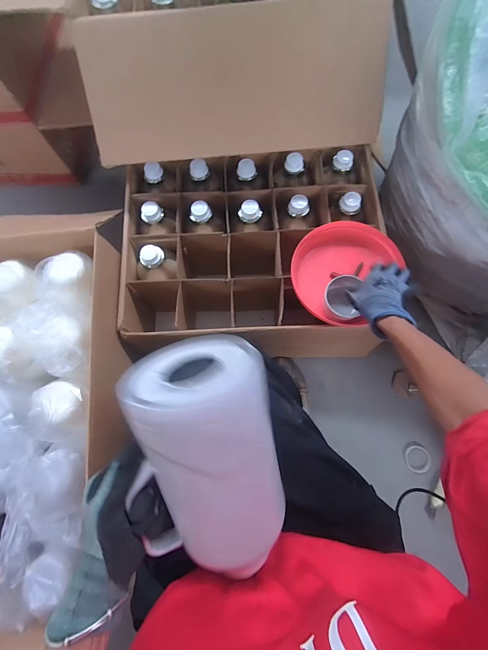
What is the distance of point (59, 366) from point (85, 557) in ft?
1.213

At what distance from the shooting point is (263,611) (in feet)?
1.013

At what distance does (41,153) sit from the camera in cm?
95.1

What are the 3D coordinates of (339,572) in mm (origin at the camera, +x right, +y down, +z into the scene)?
(110, 286, 342)

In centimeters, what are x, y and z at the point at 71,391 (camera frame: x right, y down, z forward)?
(-31.9, 12.2, 54.7)

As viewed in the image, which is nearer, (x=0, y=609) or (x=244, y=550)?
(x=244, y=550)

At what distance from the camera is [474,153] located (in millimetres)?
418

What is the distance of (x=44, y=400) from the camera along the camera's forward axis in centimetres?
51.2

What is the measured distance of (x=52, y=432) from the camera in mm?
515

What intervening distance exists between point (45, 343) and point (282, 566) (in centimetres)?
50.8

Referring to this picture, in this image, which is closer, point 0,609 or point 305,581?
point 305,581

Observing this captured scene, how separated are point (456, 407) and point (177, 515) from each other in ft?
1.050

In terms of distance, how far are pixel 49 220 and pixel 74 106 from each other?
574 mm

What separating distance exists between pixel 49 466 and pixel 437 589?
56.9cm

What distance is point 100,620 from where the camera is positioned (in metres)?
0.259

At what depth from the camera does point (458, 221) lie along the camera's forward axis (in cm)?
56.0

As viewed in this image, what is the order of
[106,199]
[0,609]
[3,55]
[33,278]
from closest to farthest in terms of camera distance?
[0,609] → [33,278] → [3,55] → [106,199]

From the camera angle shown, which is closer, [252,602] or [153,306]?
[252,602]

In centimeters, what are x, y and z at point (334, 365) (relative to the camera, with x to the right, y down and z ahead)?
(25.8, 11.6, 84.4)

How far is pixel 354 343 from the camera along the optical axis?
0.817 m

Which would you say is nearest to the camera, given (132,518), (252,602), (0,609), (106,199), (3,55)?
(132,518)

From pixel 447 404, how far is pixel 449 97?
16.21 inches

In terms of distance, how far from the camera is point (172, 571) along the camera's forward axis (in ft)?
1.271
